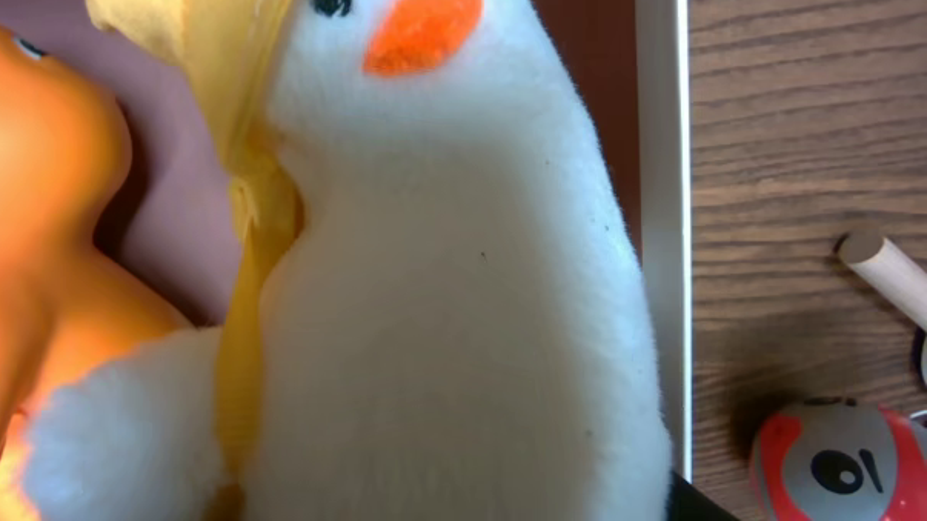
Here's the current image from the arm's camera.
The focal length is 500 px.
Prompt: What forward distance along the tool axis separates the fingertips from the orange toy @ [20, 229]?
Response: 2.9 cm

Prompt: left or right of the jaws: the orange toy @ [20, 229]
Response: left

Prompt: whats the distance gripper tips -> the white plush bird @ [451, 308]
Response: 4.5 cm

